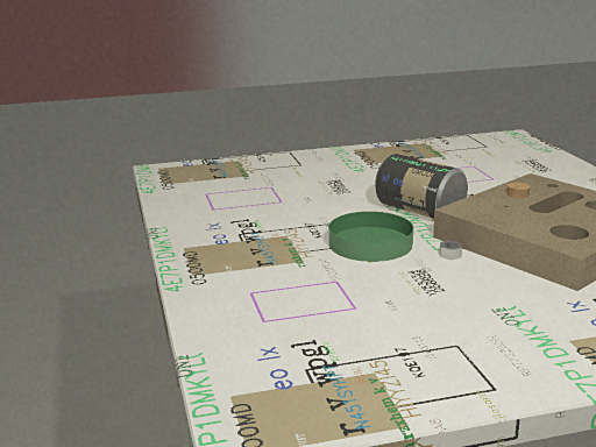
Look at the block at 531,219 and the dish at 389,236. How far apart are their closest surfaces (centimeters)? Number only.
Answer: 3.1
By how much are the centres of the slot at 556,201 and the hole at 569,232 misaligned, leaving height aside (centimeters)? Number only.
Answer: 10.1
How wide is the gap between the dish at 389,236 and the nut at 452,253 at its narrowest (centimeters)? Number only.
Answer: 3.4
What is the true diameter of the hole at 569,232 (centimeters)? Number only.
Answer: 4.5
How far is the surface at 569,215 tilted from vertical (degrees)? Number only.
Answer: 90
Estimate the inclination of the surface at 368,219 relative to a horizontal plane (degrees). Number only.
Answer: 89
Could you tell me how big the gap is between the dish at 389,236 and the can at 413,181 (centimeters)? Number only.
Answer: 4.3
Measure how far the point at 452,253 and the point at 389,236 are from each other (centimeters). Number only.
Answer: 9.8
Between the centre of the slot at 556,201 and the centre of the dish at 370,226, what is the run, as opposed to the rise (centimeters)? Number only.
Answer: 24.7
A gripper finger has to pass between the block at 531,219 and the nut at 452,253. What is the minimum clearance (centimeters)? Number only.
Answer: 1.2
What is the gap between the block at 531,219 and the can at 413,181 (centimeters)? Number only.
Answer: 1.5
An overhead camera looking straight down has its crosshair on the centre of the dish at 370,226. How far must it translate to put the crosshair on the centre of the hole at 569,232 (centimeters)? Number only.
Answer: 23.8
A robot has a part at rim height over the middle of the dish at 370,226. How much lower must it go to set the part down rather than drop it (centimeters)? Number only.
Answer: 2.2
